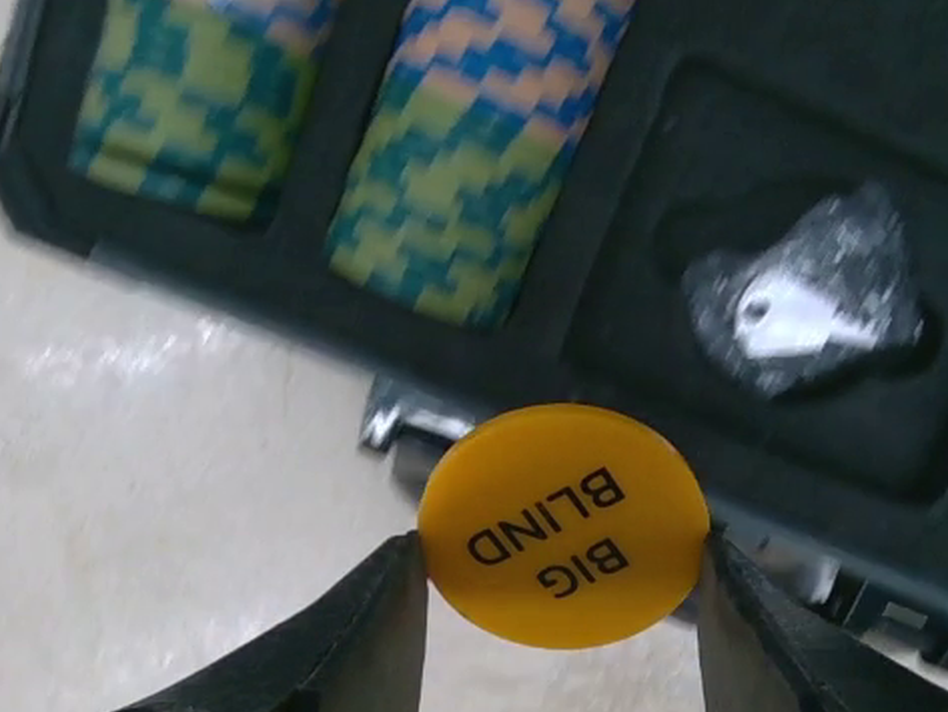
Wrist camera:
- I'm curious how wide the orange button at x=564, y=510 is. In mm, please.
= 47
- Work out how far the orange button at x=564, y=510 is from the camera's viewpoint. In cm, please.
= 14.0
